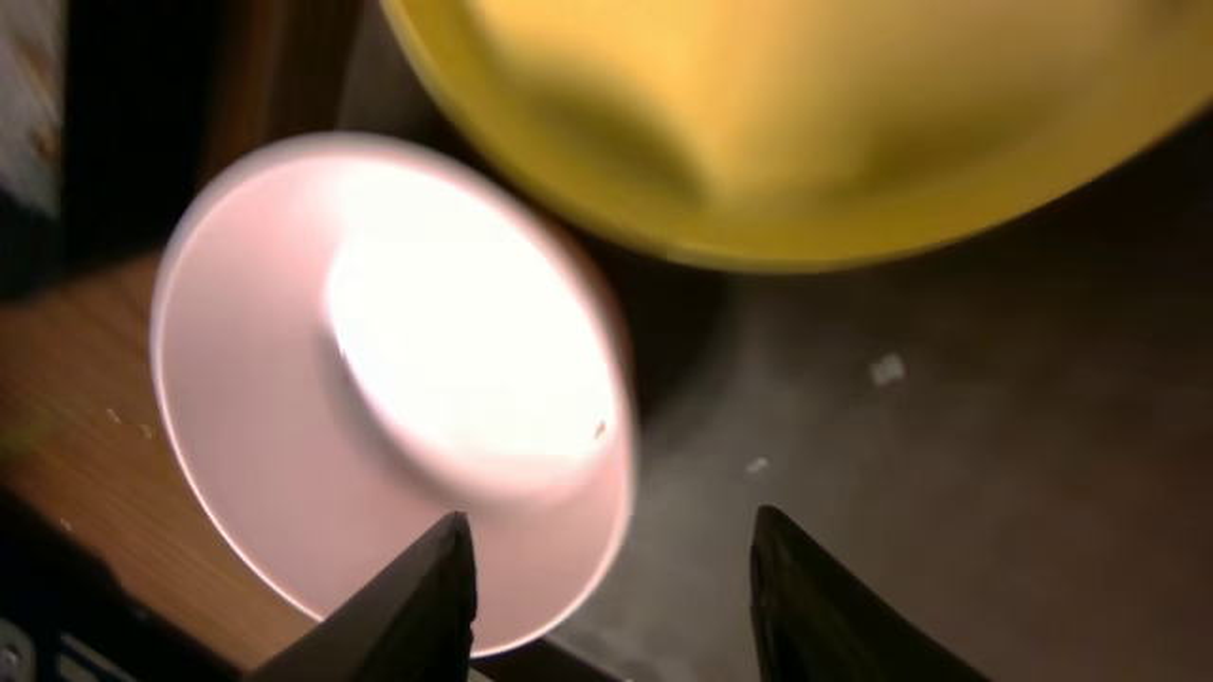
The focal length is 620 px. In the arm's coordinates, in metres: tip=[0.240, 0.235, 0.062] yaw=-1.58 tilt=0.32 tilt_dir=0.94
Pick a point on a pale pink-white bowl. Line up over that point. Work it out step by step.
Pale pink-white bowl: at (317, 491)
Spot straight below the gripper: (641, 473)
Offset right in the image: about -0.099 m
Offset up in the image: about -0.029 m
Image right, in the arm's axes = (cos(yaw), sin(yaw)) = (cos(-1.58), sin(-1.58)) = (-0.009, -1.000)
Image up, in the arm's axes = (-sin(yaw), cos(yaw)) = (1.000, -0.009)
Move = offset right * image right + offset up * image up = -0.099 * (-0.009, -1.000) + (-0.029) * (1.000, -0.009) = (-0.028, 0.099) m
Goal = tip + move = (0.240, 0.235) + (-0.028, 0.099) = (0.212, 0.334) m
Distance to move = sqrt((-0.028)^2 + 0.099^2) = 0.103 m
Lined up before the move (within 0.02 m)? 0.103 >= 0.02, so no
